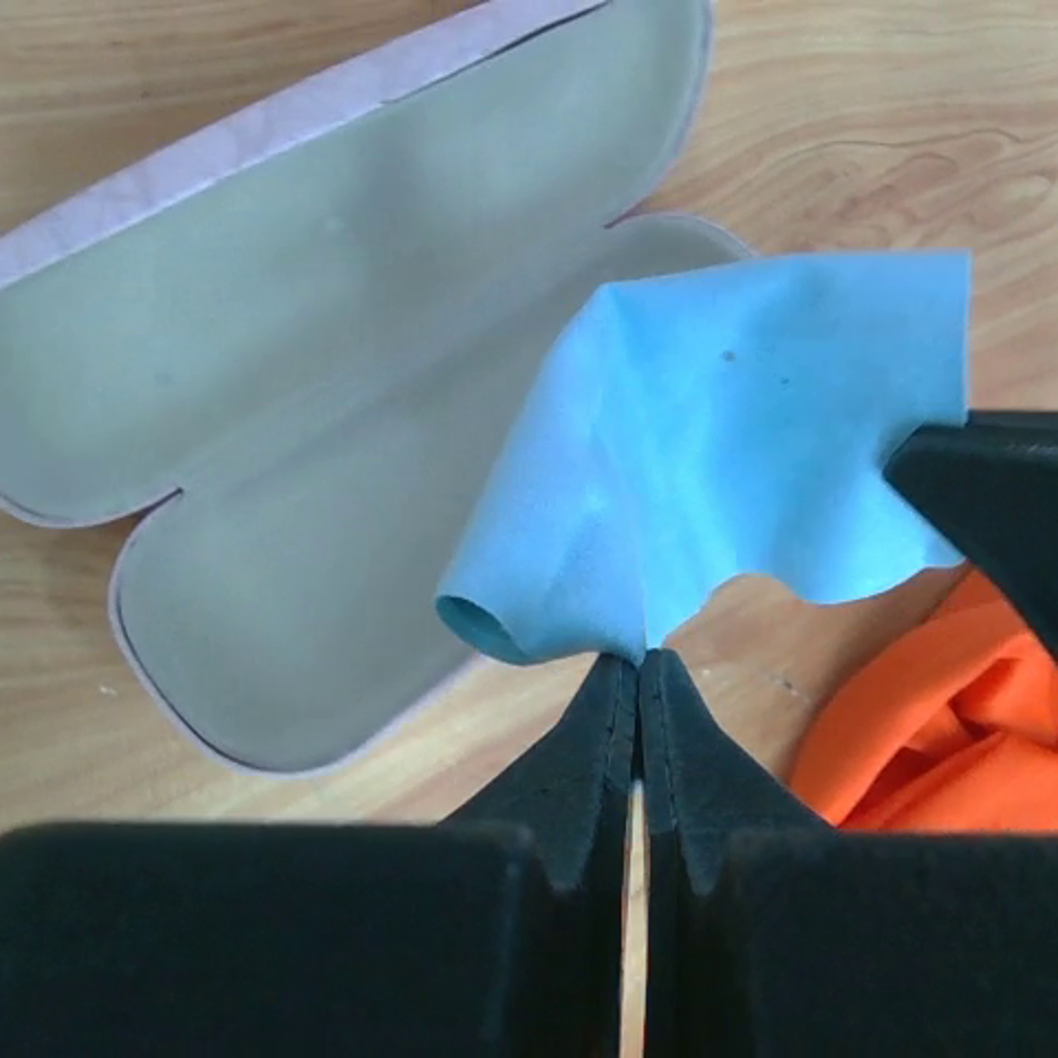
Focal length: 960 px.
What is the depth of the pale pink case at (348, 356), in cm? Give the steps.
Physical size ≈ 14.9 cm
Opposite edges: (139, 525), (705, 68)
Size in the image = sqrt((705 - 139)^2 + (525 - 68)^2) = 727 px
Depth = focal length * physical size / size in the image = 960 * 14.9 / 727 = 19.7 cm
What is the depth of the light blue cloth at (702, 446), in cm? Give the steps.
Physical size ≈ 5.4 cm
Opposite edges: (698, 273), (707, 597)
Size in the image = sqrt((707 - 698)^2 + (597 - 273)^2) = 324 px
Depth = focal length * physical size / size in the image = 960 * 5.4 / 324 = 16.0 cm
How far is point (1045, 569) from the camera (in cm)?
15.2
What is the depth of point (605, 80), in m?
0.21
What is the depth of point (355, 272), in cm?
19.9
